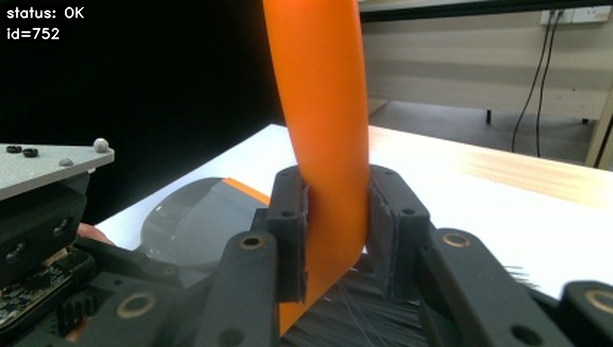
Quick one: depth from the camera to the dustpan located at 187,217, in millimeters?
402 millimetres

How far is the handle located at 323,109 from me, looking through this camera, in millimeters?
84 millimetres

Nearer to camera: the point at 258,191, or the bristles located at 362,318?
the bristles located at 362,318

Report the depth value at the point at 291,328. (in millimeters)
249 millimetres

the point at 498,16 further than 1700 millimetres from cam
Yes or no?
no

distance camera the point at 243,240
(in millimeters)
70 millimetres

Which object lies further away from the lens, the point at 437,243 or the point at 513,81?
the point at 513,81

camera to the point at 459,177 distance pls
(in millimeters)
364 millimetres

